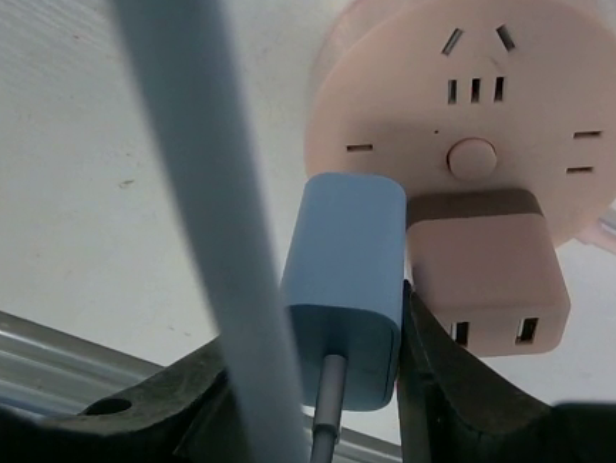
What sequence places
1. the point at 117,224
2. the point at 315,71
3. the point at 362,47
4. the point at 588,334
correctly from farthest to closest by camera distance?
1. the point at 588,334
2. the point at 117,224
3. the point at 315,71
4. the point at 362,47

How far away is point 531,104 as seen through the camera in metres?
0.147

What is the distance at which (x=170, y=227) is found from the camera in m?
0.231

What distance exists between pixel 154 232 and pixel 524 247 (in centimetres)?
14.8

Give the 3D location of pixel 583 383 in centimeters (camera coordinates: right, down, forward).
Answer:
(14.8, 8.2, 28.6)

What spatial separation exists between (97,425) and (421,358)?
72mm

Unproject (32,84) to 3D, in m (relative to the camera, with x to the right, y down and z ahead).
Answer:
(-0.090, -0.048, 0.191)

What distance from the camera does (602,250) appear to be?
8.64 inches

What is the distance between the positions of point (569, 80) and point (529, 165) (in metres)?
0.028

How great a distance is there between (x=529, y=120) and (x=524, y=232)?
0.103ft

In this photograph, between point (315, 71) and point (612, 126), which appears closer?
point (612, 126)

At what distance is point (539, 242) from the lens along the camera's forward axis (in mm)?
149

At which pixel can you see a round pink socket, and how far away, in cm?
[474, 127], 15.3 cm

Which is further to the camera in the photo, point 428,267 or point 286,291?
point 428,267

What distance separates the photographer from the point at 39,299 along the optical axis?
0.270 metres

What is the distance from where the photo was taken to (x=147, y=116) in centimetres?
18.6

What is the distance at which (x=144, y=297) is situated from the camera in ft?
0.860

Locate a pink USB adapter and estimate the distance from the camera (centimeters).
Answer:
(484, 271), 14.4 centimeters

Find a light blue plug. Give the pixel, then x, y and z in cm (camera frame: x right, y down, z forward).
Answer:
(346,285), at (0.8, 1.1, 11.6)

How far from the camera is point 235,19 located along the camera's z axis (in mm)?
169
